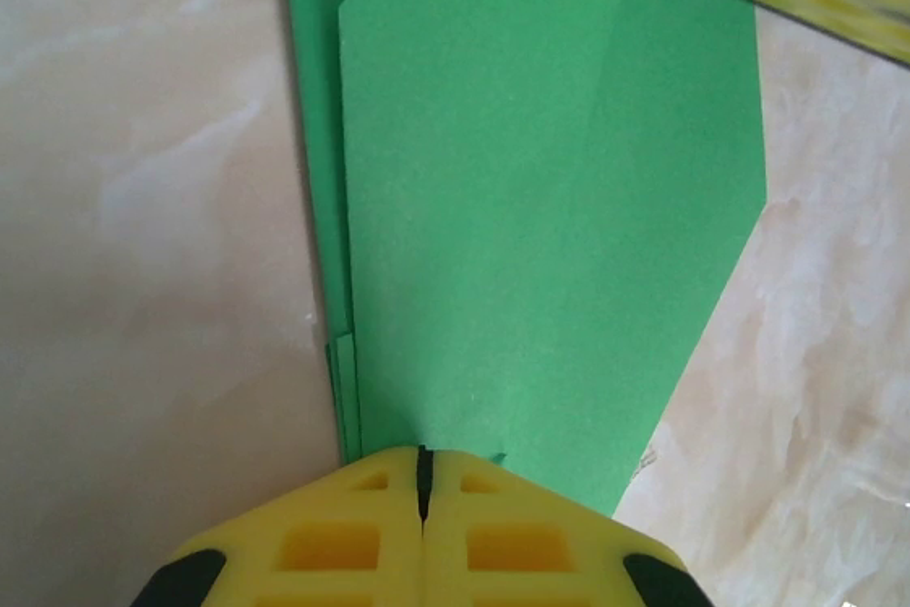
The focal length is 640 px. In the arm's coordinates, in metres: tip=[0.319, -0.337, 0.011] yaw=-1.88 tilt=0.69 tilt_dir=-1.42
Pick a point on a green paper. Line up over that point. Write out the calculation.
Green paper: at (552, 109)
Going straight down, the gripper lands at: (414, 478)
Gap right in the picture ~ 0.021 m
Gap up in the picture ~ 0.055 m
Picture right, in the arm's axes = (cos(yaw), sin(yaw)) = (cos(-1.88), sin(-1.88)) = (-0.304, -0.953)
Picture up, in the arm's axes = (-sin(yaw), cos(yaw)) = (0.953, -0.304)
Move = gap right * picture right + gap up * picture up = 0.021 * (-0.304, -0.953) + 0.055 * (0.953, -0.304) = (0.046, -0.037) m
Target = tip + move = (0.319, -0.337) + (0.046, -0.037) = (0.365, -0.374) m
Length of the move = sqrt(0.046**2 + (-0.037)**2) = 0.059 m
Lined up before moving (within 0.02 m)? 0.059 >= 0.02, so no
